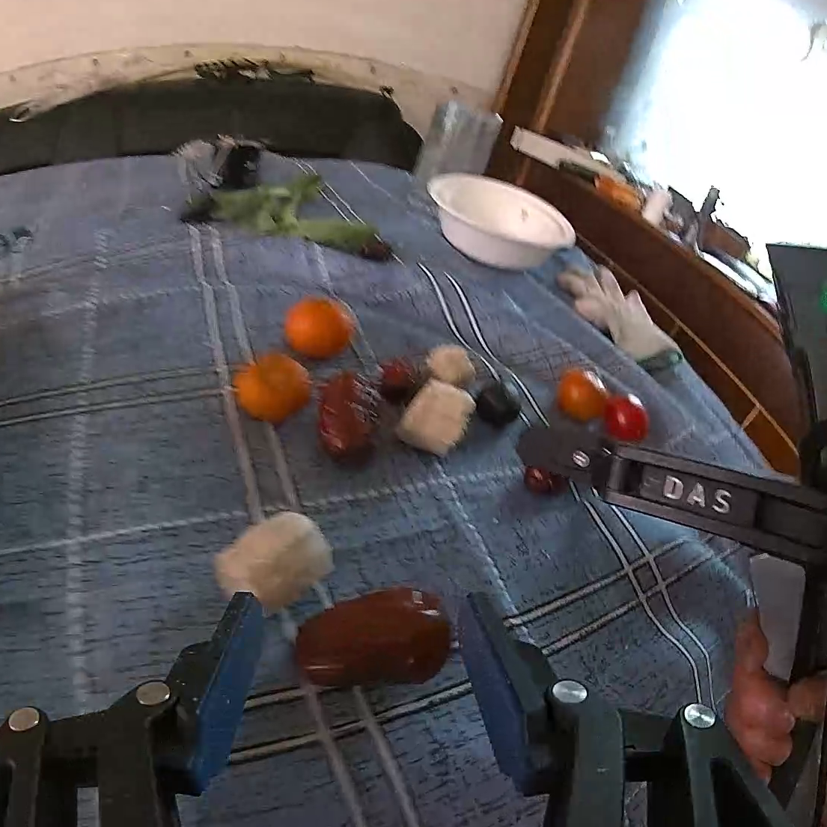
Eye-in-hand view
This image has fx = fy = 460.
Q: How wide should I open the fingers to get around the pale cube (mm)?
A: About 32 mm
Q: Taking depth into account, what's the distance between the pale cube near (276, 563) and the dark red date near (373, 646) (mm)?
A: About 38 mm
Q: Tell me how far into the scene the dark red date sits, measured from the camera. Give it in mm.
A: About 123 mm
